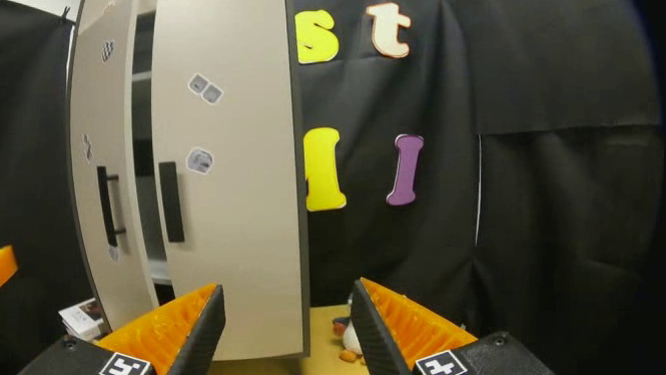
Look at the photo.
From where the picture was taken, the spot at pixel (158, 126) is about 17.5in away.
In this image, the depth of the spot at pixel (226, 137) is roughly 19.0in.
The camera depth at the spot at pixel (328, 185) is 44.9in.
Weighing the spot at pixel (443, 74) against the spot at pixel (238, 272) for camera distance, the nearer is the spot at pixel (238, 272).
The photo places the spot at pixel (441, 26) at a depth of 43.8in.
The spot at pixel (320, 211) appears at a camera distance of 45.5in.
